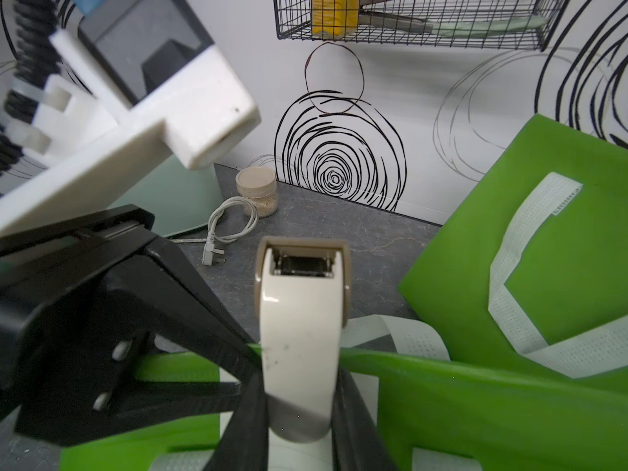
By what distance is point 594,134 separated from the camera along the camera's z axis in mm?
391

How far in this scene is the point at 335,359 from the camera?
0.07 metres

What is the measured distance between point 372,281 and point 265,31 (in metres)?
0.48

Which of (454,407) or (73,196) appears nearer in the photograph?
(73,196)

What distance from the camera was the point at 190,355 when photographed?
115 mm

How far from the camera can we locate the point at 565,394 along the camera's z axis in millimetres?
104

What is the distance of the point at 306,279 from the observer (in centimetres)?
7.0

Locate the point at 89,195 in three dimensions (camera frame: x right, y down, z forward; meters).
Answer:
(-0.079, -0.013, 0.087)

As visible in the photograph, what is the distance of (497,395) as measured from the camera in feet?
0.35

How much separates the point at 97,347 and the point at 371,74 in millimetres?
516

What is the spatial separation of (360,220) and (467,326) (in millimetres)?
277

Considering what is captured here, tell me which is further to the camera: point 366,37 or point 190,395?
point 366,37

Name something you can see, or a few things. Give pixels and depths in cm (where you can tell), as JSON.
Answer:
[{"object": "coiled white cord", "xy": [230, 224]}, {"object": "small jar", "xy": [256, 191], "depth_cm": 49.0}, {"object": "receipt", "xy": [365, 391]}, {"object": "beige stapler", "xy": [302, 334], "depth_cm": 6.9}]

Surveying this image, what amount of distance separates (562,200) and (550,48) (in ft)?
0.83

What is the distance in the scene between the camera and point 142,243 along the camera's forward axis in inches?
4.11

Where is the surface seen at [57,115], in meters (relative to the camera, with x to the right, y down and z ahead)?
(-0.083, -0.036, 0.080)

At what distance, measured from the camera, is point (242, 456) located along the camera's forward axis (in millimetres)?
60

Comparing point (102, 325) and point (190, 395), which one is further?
point (190, 395)
